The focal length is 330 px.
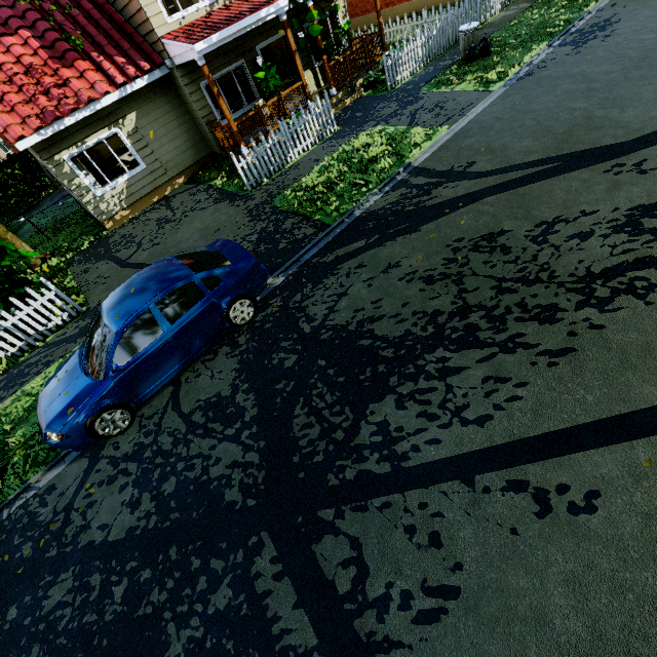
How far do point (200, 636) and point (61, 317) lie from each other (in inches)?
326

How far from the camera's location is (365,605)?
307cm

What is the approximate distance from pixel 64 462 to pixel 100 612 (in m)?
2.76

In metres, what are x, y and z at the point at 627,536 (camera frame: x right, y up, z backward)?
(2.56, -1.78, -2.81)

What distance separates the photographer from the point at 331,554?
3416 mm

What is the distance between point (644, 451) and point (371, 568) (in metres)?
2.86

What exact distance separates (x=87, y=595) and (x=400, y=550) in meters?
3.83

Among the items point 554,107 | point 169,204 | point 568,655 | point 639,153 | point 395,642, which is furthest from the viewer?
point 169,204

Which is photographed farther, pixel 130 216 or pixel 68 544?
pixel 130 216

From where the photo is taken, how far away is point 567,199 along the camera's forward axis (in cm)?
568

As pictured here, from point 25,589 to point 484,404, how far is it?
6321 millimetres

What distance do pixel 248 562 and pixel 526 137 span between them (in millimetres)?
9518

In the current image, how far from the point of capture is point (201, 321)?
5637mm

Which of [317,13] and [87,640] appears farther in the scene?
[87,640]

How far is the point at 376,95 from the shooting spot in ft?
40.8

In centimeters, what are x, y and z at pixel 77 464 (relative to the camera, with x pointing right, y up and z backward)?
(-415, -225, -543)

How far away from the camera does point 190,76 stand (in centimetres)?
1109

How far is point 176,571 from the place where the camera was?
3807 mm

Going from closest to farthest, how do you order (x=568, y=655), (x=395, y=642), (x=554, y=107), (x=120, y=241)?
(x=568, y=655) → (x=395, y=642) → (x=554, y=107) → (x=120, y=241)

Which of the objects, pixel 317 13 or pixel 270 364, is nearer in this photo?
pixel 317 13

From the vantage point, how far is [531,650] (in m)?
2.57

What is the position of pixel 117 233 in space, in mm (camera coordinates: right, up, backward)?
(-7415, 3338, -11547)

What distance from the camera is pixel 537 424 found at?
358cm
